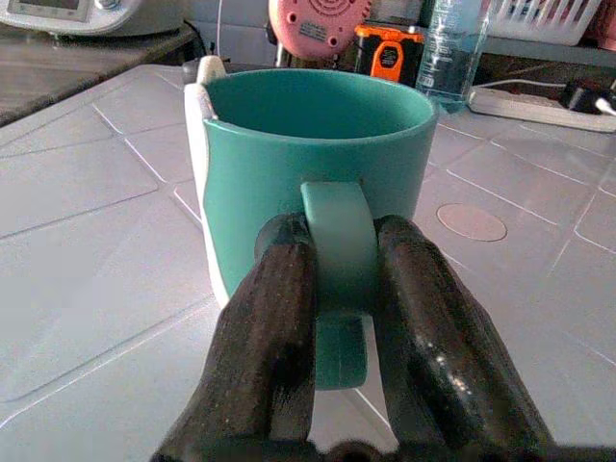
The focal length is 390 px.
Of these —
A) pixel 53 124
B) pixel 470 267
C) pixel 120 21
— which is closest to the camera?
pixel 470 267

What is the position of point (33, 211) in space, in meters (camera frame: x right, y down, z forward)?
(-0.149, -0.008, 0.213)

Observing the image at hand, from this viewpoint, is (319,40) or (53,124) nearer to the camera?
(53,124)

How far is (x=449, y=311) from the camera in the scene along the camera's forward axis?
0.207 ft

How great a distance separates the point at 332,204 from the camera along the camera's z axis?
0.292 ft

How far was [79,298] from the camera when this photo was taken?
0.162m

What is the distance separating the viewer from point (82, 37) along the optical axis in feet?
2.001

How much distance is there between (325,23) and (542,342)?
0.435m

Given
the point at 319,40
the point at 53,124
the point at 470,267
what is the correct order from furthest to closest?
the point at 319,40 > the point at 53,124 > the point at 470,267

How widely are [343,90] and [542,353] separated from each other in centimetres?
14.2

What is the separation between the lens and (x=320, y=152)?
0.300ft

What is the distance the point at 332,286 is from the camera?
0.080 m

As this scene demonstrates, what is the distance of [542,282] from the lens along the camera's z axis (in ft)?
0.688

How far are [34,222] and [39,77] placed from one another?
0.315 m

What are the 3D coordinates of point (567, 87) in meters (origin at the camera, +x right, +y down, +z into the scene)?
(0.325, -0.172, 0.481)

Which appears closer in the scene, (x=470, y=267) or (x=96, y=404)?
(x=96, y=404)

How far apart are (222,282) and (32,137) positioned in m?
0.251

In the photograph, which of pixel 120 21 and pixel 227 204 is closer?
pixel 227 204

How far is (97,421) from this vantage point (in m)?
0.121

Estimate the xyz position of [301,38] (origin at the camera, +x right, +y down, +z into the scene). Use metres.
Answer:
(-0.005, -0.229, 0.476)

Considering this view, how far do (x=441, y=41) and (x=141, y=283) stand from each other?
1.385 ft

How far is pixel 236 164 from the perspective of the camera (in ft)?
0.333

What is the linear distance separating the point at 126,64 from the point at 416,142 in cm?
53.6
